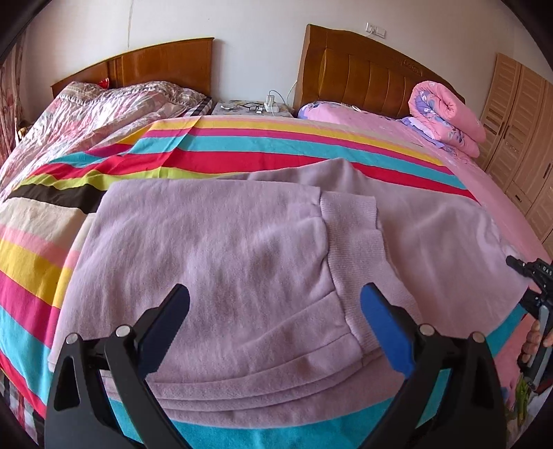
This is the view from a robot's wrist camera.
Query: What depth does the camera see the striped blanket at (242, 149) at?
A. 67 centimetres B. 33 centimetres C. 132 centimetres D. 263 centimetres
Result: B. 33 centimetres
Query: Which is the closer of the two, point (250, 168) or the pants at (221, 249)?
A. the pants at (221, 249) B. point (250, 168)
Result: A. the pants at (221, 249)
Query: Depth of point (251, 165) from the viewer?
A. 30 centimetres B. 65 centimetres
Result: A. 30 centimetres
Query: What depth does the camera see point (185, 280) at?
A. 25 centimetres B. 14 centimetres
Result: B. 14 centimetres
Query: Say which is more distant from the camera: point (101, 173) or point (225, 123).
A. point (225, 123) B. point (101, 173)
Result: A. point (225, 123)
